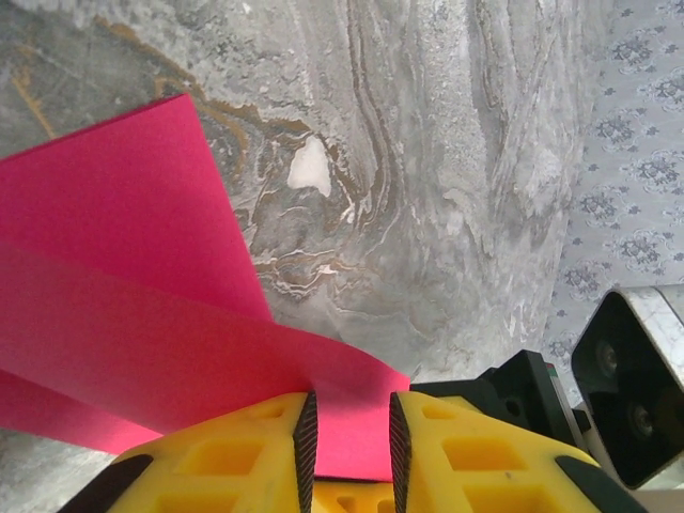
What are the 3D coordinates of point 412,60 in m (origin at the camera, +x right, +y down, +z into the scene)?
(0.026, -0.081, 0.171)

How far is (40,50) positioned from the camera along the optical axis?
71 mm

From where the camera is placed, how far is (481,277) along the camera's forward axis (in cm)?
31.1

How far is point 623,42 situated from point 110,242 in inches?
29.92

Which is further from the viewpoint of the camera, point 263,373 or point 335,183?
point 335,183

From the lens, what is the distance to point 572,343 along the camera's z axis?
2.105 feet

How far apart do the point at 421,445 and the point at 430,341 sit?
18.9cm

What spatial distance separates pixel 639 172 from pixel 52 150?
70.8 cm

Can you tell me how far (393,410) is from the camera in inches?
3.31

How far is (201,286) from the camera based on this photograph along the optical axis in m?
0.10

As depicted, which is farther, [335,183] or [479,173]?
[479,173]

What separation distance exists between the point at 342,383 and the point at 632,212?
0.66 meters

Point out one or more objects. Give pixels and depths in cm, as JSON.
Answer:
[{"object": "paper", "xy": [127, 267], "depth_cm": 8.7}]

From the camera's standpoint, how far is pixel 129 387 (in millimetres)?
70

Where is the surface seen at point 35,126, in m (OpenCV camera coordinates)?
(-0.055, -0.023, 0.073)

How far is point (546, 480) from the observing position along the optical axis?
0.06m

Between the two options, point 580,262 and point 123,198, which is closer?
point 123,198

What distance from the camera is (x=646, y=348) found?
3.99 inches
